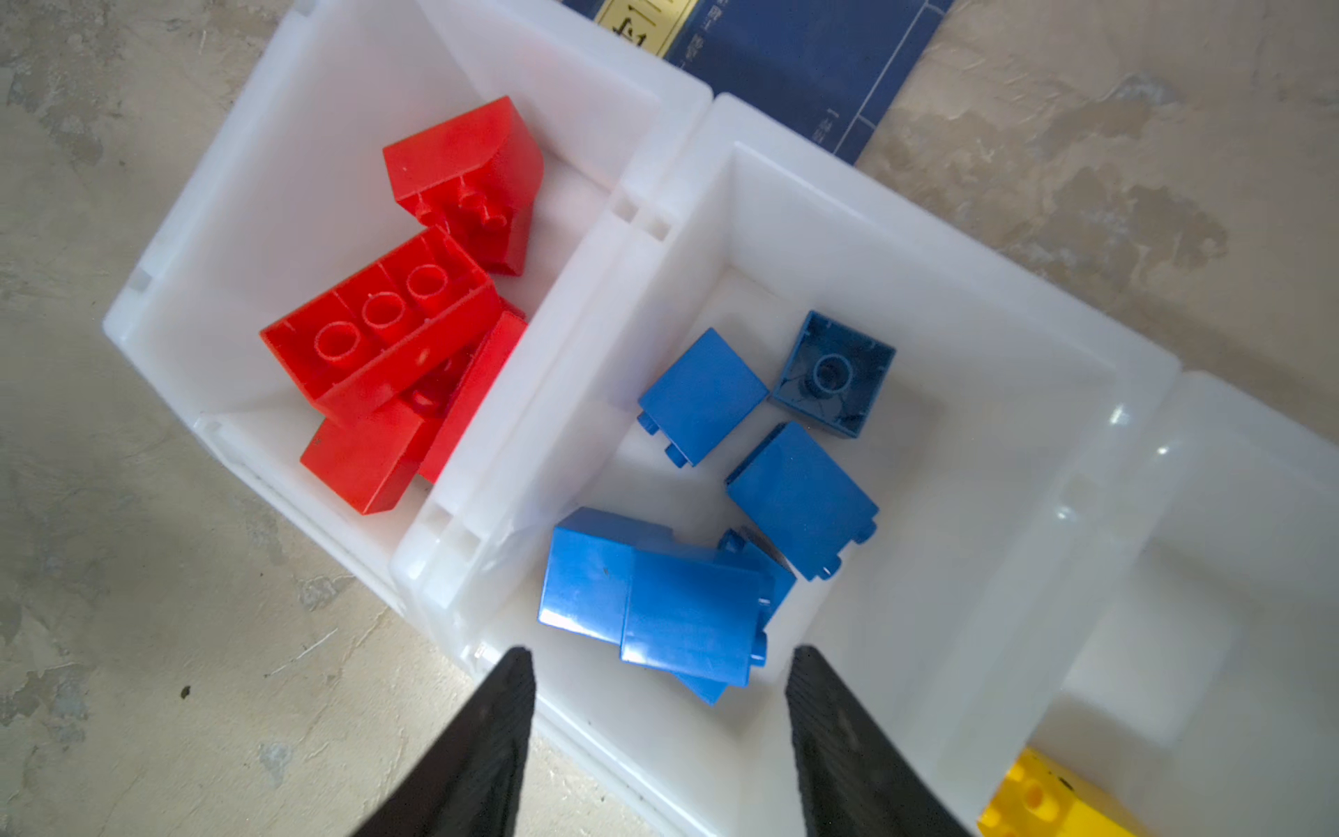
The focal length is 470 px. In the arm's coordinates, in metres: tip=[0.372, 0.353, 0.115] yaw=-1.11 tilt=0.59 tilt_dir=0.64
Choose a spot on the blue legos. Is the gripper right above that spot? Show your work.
Blue legos: pixel (689, 609)
Going straight down, the gripper lands at: (676, 611)
Gap right in the picture ≈ 0.004 m
Gap up in the picture ≈ 0.000 m
Picture right, in the arm's axes = (cos(yaw), sin(yaw)) = (cos(-1.11), sin(-1.11)) = (0.445, -0.896)
Picture up, in the arm's axes = (-sin(yaw), cos(yaw)) = (0.896, 0.445)
Move = gap right × picture right + gap up × picture up = 0.004 × (0.445, -0.896) + 0.000 × (0.896, 0.445) = (0.002, -0.004) m
Target = tip + move = (0.372, 0.353) + (0.002, -0.004) = (0.374, 0.349) m
Distance to move = √(0.002² + (-0.004)²) = 0.004 m
Lined up (within 0.02 m)? 0.004 < 0.02, so yes
